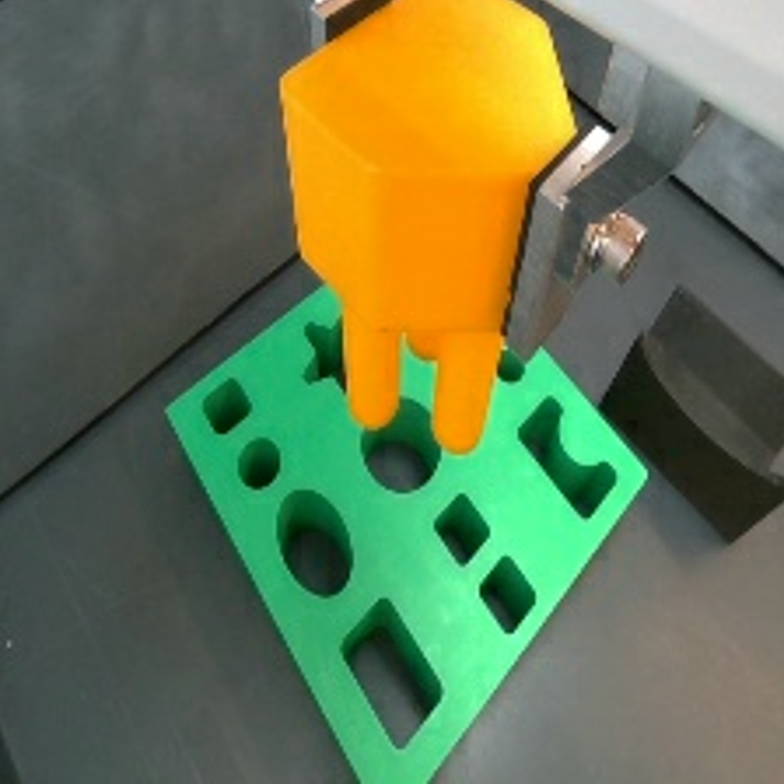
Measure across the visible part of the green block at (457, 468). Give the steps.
True size ≈ 22.7 cm
Edges: (272, 614), (569, 381)
Apparent size = sqrt((569 - 272)^2 + (614 - 381)^2) = 377 px
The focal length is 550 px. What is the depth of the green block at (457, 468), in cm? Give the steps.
Distance = focal length * true size / apparent size = 550 * 22.7 / 377 = 33.1 cm
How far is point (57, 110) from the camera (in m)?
0.362
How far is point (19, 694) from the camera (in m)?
0.320
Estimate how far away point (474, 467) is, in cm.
35.4
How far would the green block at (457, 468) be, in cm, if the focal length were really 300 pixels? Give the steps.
Distance = focal length * true size / apparent size = 300 * 22.7 / 377 = 18.1 cm
